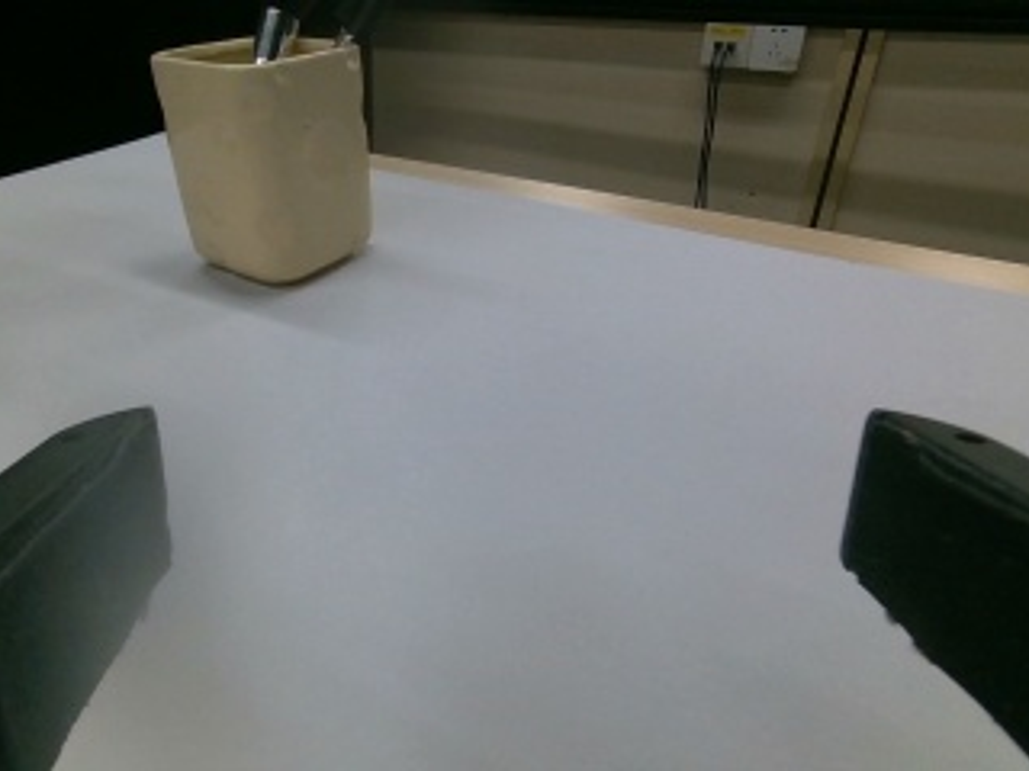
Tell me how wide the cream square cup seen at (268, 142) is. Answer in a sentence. I'd estimate 9.9 cm.
